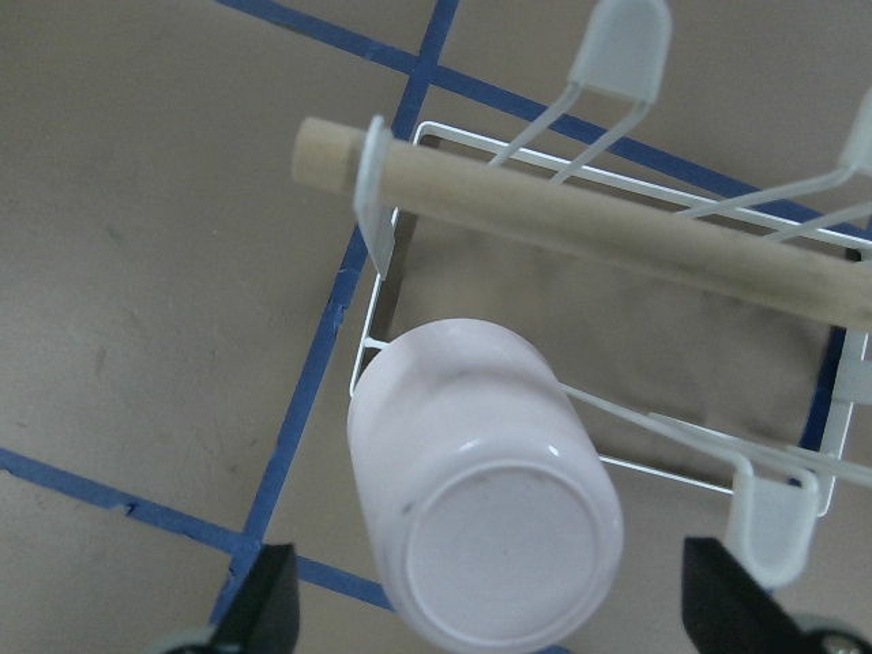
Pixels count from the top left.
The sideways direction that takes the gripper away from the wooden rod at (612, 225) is left.
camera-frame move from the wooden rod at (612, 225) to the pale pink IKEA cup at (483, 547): 2.5 cm to the left, 6.8 cm down and 1.4 cm forward
